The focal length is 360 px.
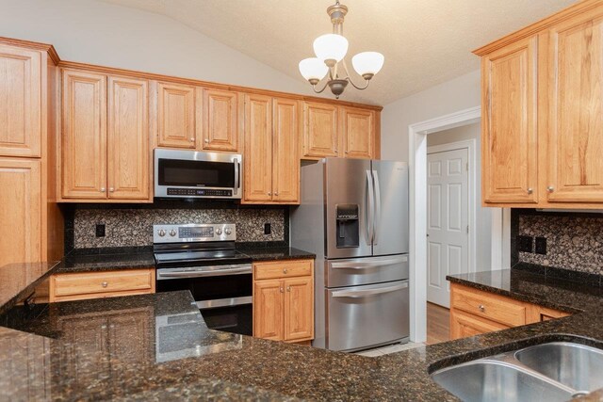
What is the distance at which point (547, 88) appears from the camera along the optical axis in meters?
1.89

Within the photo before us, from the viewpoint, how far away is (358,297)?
3115 mm

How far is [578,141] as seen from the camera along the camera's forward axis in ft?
5.80

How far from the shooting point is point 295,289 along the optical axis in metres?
3.11

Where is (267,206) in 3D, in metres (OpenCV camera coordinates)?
(-0.35, 0.06, 3.61)

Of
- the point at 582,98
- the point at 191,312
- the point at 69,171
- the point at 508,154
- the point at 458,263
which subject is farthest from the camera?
the point at 458,263

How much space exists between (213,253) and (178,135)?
41.4 inches

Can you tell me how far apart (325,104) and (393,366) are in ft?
9.69

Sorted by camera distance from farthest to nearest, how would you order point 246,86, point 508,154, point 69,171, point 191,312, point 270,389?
point 246,86 > point 69,171 > point 508,154 > point 191,312 > point 270,389

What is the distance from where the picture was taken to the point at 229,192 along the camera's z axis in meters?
3.10

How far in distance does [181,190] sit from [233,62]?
1362mm

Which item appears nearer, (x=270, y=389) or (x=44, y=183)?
(x=270, y=389)

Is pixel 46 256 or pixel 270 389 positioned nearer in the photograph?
pixel 270 389

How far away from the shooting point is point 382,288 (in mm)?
3232

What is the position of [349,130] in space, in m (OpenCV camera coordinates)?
(0.48, -0.72, 3.62)

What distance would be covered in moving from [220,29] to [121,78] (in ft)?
3.12

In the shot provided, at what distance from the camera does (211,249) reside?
3305 mm

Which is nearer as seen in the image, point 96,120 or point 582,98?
point 582,98

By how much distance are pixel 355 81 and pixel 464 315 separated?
2264 mm

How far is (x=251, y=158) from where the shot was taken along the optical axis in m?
3.24

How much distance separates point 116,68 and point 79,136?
621 millimetres

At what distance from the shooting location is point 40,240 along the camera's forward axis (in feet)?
7.79

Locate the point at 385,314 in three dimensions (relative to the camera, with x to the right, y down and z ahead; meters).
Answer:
(0.77, 1.04, 3.26)
